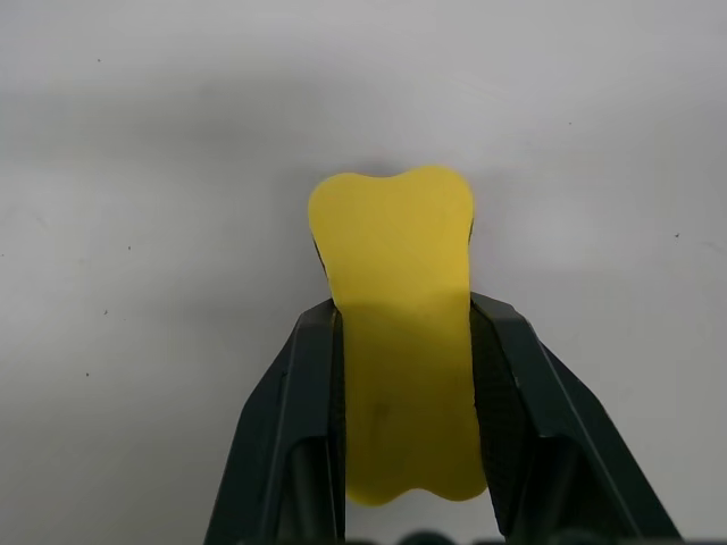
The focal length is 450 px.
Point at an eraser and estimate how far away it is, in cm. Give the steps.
Pixel: (398, 330)
Edge pixels: (389, 177), (406, 491)
Apparent span = sqrt((406 - 389)**2 + (491 - 177)**2) = 314 px
True span ~ 6.2 cm
Depth = focal length * true span / apparent span = 450 * 6.2 / 314 = 8.9 cm
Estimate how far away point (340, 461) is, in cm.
6.6
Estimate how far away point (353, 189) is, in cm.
9.3
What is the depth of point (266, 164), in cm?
12.2
